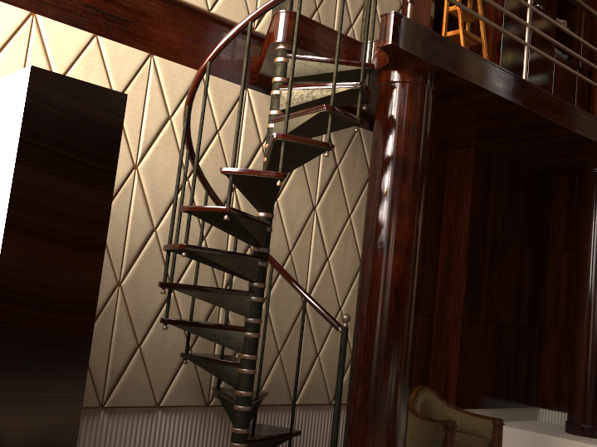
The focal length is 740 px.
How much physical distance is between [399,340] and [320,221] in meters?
1.17

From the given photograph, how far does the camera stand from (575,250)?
18.3ft

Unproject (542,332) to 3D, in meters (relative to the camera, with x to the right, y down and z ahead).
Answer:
(1.91, 0.85, 5.69)

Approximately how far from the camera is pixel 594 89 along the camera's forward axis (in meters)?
5.82

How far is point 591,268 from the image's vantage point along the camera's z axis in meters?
5.06

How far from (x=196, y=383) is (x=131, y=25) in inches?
74.5

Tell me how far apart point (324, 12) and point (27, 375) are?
3.14 metres

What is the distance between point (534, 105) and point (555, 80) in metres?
1.51

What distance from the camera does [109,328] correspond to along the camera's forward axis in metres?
3.61

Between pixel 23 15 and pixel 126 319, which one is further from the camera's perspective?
pixel 126 319

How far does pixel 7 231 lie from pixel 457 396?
3630mm

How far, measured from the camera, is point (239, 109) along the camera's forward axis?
10.4 ft

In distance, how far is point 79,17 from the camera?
364cm

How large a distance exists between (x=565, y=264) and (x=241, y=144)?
292 centimetres

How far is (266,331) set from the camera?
4.23 metres

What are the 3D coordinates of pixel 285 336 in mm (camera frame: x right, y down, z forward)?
(-76, 658, 4312)

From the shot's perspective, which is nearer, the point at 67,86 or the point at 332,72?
the point at 67,86

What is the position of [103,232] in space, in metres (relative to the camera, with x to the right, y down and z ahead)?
(-0.59, 0.03, 2.28)

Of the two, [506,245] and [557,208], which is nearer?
[506,245]

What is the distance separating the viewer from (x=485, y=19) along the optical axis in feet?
13.0

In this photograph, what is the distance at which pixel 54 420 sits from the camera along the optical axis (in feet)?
7.15

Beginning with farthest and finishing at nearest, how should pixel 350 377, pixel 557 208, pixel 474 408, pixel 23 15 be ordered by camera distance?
1. pixel 557 208
2. pixel 474 408
3. pixel 350 377
4. pixel 23 15

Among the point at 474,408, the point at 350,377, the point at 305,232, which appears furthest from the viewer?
the point at 474,408
